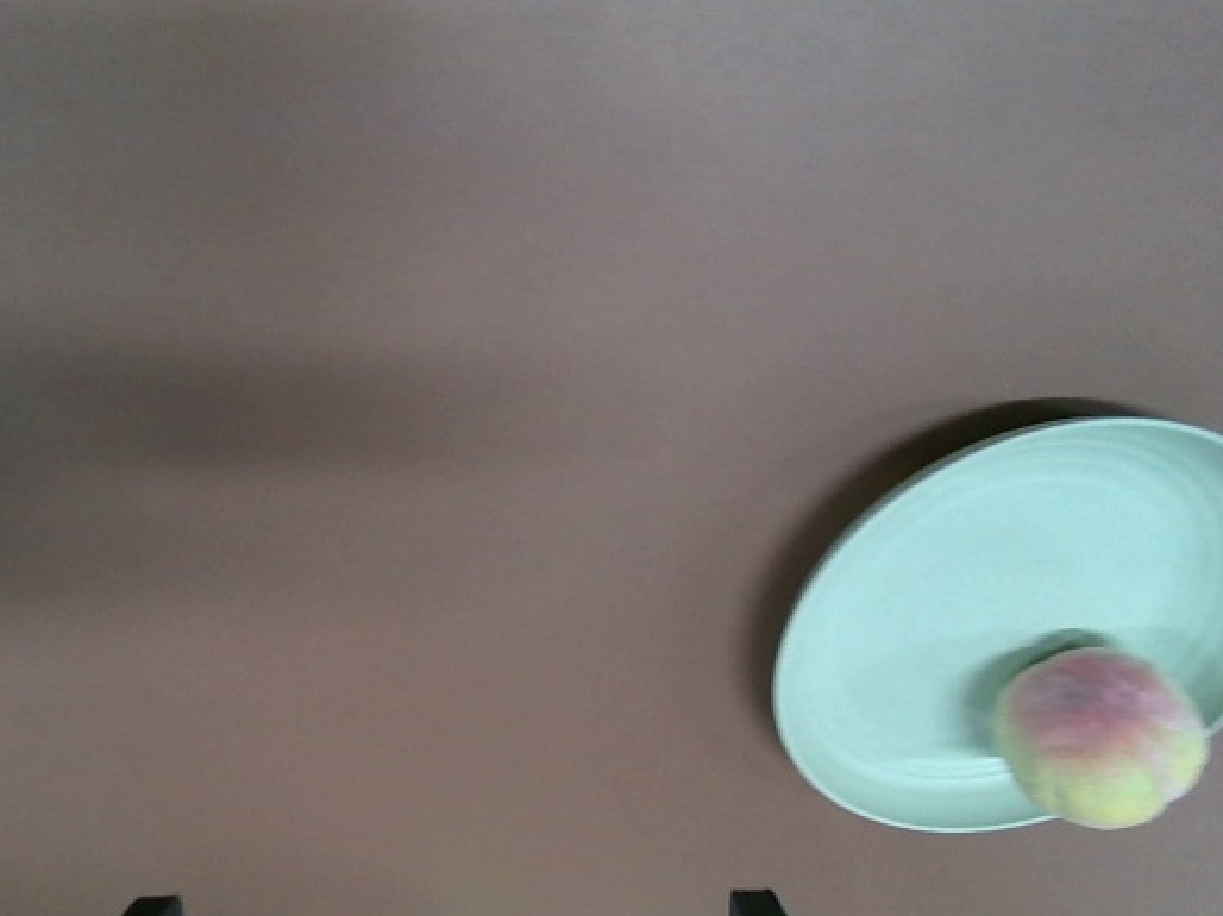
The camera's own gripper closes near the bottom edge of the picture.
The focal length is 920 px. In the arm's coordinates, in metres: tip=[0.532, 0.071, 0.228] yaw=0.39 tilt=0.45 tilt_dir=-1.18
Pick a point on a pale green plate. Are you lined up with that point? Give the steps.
Pale green plate: at (1124, 531)
Going straight down, the gripper lands at: (483, 411)
Offset right in the image: about 0.270 m
Offset up in the image: about -0.057 m
Image right, in the arm's axes = (cos(yaw), sin(yaw)) = (cos(0.39), sin(0.39)) = (0.925, 0.380)
Image up, in the arm's axes = (-sin(yaw), cos(yaw)) = (-0.380, 0.925)
Move = offset right * image right + offset up * image up = 0.270 * (0.925, 0.380) + (-0.057) * (-0.380, 0.925) = (0.271, 0.050) m
Goal = tip + move = (0.532, 0.071) + (0.271, 0.050) = (0.803, 0.121) m
Length of the move = sqrt(0.271^2 + 0.050^2) = 0.276 m
Lined up (within 0.02 m)? 0.276 >= 0.02, so no
